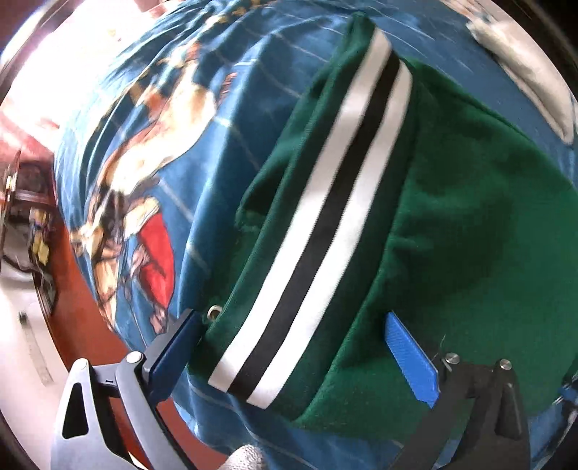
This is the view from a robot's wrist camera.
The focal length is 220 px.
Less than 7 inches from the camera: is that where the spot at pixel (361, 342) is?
yes

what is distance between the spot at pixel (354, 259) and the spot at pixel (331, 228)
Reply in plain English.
Straight-line distance, the spot at pixel (354, 259) to the spot at pixel (331, 228): 0.7 inches.

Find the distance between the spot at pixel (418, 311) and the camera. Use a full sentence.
The spot at pixel (418, 311) sits 3.7 inches from the camera.

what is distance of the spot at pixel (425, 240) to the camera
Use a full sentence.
Relative to the camera, the spot at pixel (425, 240) sits at a depth of 3.8 inches.

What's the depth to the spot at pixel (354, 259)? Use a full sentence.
Seen from the camera, the spot at pixel (354, 259) lies at a depth of 4.1 inches.

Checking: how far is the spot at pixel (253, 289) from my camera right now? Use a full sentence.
The spot at pixel (253, 289) lies at roughly 4.2 inches from the camera.

